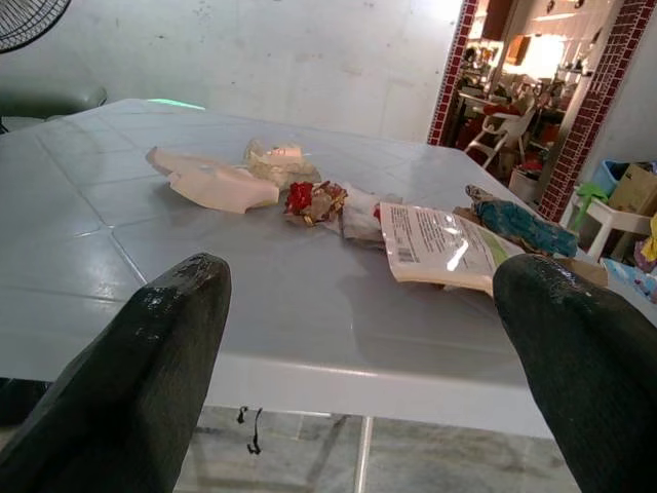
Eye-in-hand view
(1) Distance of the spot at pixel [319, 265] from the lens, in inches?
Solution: Around 14.2 inches
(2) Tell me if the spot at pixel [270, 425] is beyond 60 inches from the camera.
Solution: No
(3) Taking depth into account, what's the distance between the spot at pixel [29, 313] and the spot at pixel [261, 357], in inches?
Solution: Around 5.5 inches
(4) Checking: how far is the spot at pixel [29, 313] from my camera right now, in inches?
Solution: Around 9.7 inches
